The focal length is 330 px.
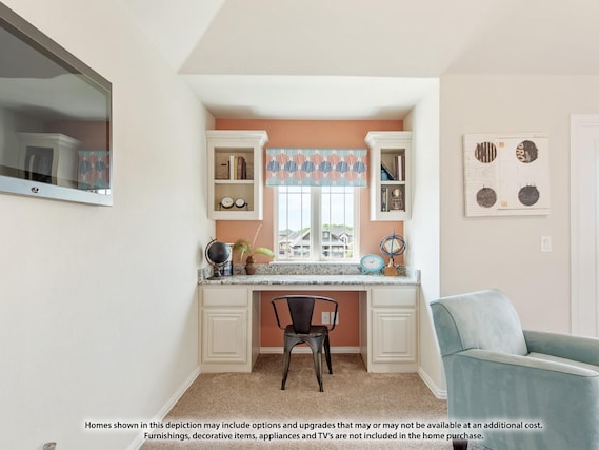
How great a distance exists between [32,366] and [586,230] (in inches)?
130

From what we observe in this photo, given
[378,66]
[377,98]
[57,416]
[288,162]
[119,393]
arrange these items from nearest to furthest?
[57,416], [119,393], [378,66], [377,98], [288,162]

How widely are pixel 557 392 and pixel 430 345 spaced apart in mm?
1230

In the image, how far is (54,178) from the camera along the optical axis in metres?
1.23

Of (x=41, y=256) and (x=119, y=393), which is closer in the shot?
(x=41, y=256)

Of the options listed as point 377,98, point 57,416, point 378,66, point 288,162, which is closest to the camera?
point 57,416

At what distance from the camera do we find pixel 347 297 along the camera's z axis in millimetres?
3502

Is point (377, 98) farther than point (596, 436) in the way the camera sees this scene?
Yes

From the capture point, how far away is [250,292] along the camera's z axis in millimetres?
2957

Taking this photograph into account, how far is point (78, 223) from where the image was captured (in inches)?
56.3

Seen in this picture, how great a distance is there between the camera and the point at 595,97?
2.40m

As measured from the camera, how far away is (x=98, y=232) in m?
1.57

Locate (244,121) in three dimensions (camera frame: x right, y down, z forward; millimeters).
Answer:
(-572, -1091, 3566)

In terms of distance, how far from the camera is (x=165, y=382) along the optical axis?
2298 mm

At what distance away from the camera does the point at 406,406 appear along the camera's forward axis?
2.33 meters

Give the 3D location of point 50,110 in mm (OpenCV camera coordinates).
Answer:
(-859, -397, 1195)

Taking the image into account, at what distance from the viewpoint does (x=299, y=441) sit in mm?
1980

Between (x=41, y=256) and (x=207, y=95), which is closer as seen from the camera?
(x=41, y=256)

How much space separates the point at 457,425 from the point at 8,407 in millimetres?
1966

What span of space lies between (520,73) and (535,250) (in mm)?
1311

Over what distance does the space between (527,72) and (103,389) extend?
10.8 feet

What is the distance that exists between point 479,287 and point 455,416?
3.21 ft

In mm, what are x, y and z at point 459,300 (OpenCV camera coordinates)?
(902, 426, 1844)
